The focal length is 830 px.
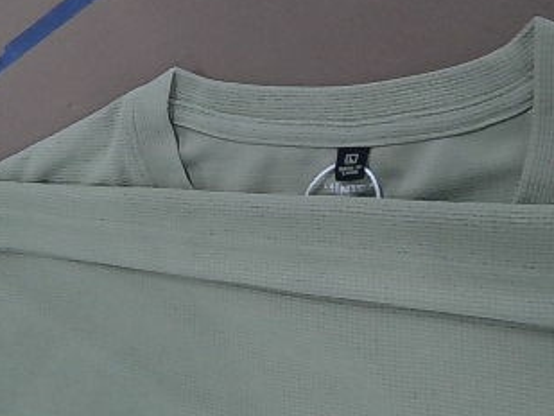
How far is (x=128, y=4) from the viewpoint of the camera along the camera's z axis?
0.388m

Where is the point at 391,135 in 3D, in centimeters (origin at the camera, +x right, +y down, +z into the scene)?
(4.7, -3.0, 34.0)

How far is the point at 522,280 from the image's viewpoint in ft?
1.019

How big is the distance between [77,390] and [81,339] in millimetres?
25

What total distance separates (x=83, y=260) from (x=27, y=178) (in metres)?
0.054

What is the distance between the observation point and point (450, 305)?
1.061 ft

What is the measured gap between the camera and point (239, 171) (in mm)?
369

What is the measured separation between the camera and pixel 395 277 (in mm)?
332

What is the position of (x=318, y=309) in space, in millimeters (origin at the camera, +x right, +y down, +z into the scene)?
(17, 42, 352)

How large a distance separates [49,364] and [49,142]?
111mm

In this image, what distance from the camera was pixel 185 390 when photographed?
1.259 ft

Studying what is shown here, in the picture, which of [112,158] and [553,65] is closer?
[553,65]

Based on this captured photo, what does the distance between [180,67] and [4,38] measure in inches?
4.09

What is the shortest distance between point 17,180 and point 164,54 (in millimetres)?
104

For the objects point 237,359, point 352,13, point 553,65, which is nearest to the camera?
point 553,65

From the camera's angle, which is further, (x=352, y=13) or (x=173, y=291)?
(x=173, y=291)

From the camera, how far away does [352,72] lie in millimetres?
345

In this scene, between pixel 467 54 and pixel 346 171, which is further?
pixel 346 171

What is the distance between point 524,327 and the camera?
0.314 m

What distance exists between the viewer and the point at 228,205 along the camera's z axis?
0.359 m

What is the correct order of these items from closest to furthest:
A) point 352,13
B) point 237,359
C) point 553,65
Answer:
point 553,65 < point 352,13 < point 237,359

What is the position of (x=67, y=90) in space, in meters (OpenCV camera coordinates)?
(-0.103, -0.058, 0.404)
